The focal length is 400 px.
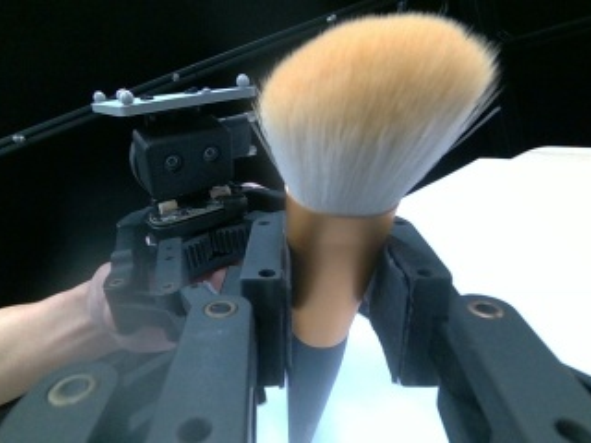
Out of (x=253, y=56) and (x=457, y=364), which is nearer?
(x=457, y=364)

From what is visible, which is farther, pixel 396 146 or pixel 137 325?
pixel 137 325

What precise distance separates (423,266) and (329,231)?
0.062 ft

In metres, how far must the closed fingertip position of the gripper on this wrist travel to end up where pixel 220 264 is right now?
0.105

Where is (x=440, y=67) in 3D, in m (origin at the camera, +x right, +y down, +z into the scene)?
(0.023, -0.024, 0.062)

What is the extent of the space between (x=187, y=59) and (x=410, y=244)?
3.743 ft

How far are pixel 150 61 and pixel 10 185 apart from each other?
46.6cm

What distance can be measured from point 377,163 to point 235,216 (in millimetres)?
146

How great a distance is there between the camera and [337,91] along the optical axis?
0.208 ft

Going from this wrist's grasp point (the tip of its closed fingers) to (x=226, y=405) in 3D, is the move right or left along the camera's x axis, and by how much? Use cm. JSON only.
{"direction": "left", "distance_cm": 1.6}

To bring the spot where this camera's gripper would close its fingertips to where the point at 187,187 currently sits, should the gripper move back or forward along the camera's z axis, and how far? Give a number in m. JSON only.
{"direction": "forward", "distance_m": 0.094}

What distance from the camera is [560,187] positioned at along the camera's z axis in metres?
0.424

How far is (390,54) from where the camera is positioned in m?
0.062

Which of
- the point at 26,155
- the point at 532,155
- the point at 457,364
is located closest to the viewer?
the point at 457,364

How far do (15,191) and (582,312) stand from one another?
1.136m

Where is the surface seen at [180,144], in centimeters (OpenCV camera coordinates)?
(-5.6, -3.7, 19.5)

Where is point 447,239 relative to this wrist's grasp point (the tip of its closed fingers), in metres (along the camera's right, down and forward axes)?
(0.150, 0.012, 0.305)

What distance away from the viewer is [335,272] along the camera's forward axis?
8.7 centimetres

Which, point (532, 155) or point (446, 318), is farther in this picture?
point (532, 155)

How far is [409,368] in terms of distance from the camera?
0.075 m

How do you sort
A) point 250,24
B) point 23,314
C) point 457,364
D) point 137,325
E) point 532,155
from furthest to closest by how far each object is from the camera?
point 250,24
point 532,155
point 23,314
point 137,325
point 457,364

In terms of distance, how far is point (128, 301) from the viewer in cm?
14.5

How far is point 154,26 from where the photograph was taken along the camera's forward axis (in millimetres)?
1037

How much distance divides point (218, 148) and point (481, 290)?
0.237m

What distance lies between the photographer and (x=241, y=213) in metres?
0.208

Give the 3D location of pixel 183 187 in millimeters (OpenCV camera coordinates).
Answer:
(-58, -18, 206)

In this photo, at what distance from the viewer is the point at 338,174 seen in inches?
2.78
